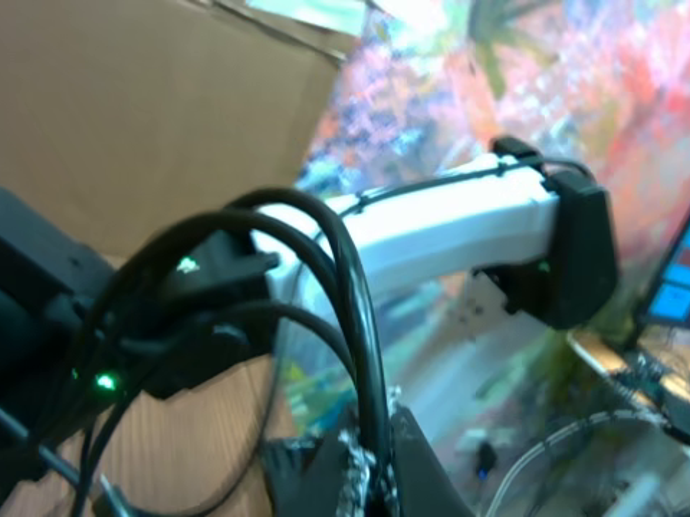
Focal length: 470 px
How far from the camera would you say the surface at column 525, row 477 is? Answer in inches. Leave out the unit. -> 49.8
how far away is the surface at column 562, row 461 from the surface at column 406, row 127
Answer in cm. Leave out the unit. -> 100.5
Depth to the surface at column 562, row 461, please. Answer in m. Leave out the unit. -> 1.227
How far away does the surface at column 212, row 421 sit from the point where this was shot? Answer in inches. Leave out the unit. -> 23.6
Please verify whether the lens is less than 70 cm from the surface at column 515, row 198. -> yes
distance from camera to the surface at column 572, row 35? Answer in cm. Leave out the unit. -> 86.4
